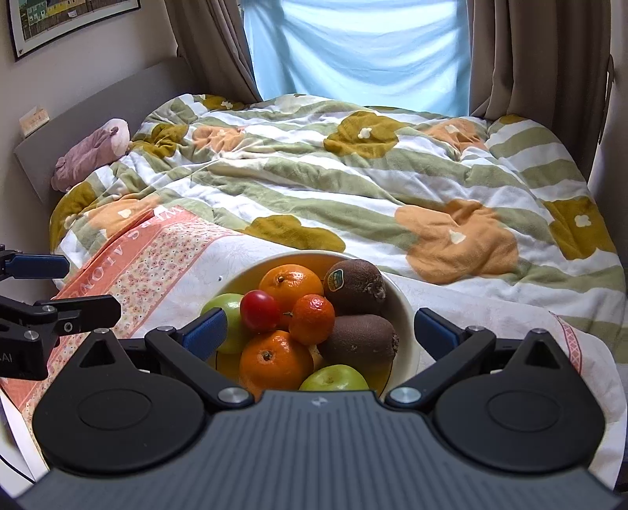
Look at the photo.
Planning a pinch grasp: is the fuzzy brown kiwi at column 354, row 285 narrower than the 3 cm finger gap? no
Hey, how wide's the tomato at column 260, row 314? 3.1 cm
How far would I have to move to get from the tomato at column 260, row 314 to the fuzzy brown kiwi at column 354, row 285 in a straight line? 7.8 cm
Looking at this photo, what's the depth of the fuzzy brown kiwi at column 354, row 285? 23.5 cm
